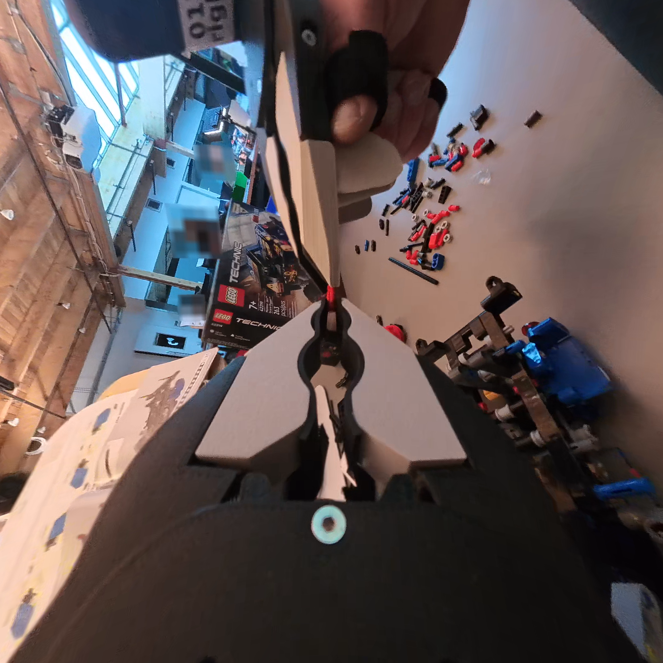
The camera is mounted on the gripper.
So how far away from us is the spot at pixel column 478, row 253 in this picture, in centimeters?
23.5cm
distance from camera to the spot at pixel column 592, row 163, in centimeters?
17.4cm
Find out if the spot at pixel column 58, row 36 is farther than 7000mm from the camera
no
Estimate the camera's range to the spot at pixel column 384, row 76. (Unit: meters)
0.122m
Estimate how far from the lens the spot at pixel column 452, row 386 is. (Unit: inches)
3.3in
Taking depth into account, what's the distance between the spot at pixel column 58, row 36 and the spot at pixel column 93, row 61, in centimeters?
185.8cm
